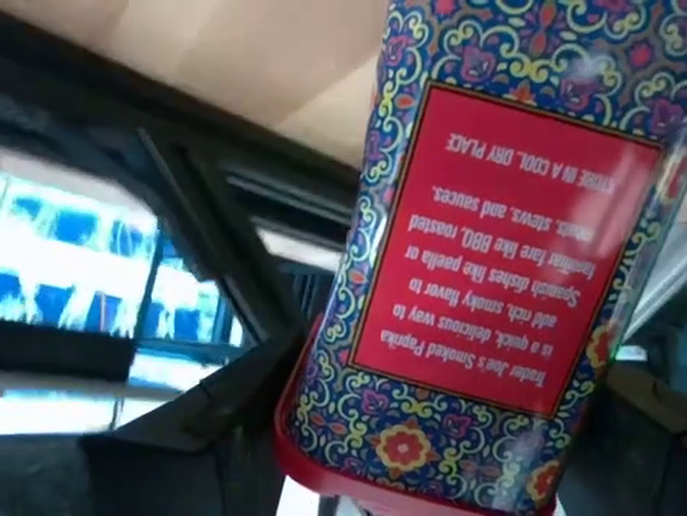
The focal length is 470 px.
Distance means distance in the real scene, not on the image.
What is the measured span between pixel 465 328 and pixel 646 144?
0.113 feet

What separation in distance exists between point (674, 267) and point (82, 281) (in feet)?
7.942

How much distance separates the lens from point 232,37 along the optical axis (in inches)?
6.15

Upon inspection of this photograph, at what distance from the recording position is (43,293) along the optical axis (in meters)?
2.128

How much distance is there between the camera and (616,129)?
0.195ft

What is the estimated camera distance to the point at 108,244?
7.418ft

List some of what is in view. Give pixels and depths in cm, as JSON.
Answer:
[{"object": "red patterned tin", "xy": [501, 245], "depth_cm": 6.4}]

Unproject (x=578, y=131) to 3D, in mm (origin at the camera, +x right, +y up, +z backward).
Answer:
(31, 17, -60)

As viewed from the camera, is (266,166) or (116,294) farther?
(116,294)

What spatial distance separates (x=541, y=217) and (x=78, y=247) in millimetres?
2478

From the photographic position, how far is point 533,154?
0.200ft

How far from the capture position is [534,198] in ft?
0.203

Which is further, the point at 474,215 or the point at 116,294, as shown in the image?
the point at 116,294

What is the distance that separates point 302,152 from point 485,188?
0.158m

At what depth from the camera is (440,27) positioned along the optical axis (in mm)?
60

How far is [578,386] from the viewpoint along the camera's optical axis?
6.7 cm

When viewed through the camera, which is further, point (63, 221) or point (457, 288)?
point (63, 221)

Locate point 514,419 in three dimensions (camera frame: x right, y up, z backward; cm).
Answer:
(2.6, -2.4, -6.8)
